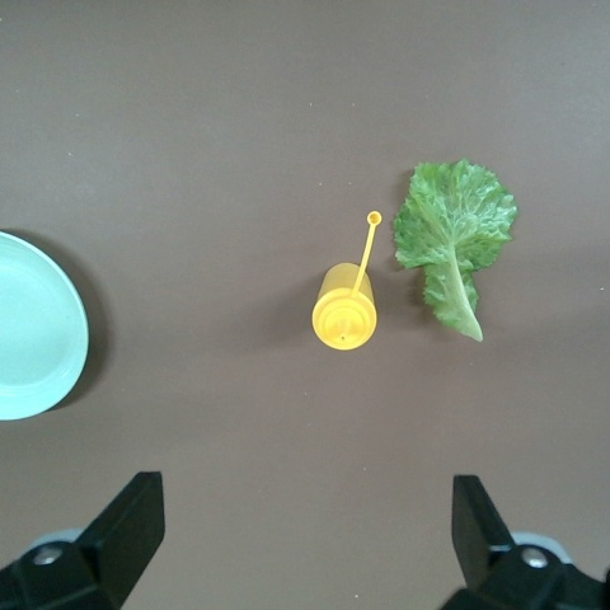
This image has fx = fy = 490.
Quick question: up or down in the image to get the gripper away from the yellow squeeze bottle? down
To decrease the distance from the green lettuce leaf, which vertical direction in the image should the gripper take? up
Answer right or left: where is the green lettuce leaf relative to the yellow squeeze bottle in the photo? right
